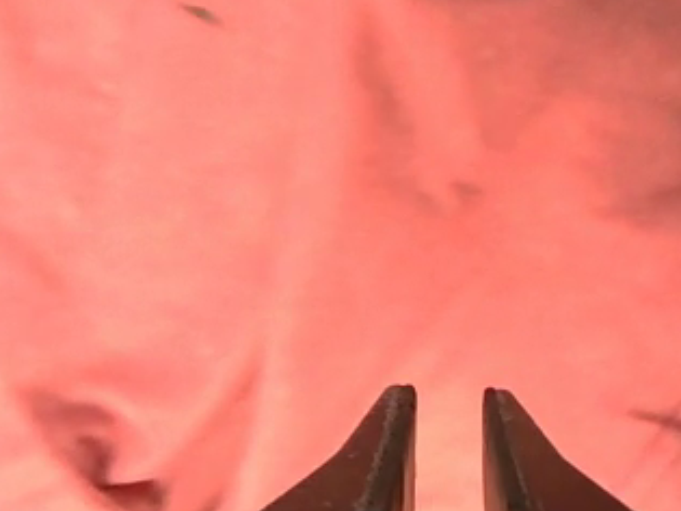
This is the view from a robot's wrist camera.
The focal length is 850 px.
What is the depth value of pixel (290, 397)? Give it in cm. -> That's 22.6cm.
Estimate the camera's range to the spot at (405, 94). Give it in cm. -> Maybe 19.1cm.
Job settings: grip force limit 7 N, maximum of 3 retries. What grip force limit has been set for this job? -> The grip force limit is 7 N.
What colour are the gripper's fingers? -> Dark brownish grey
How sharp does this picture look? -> Soft and a bit blurry
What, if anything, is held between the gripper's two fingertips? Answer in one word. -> Nothing
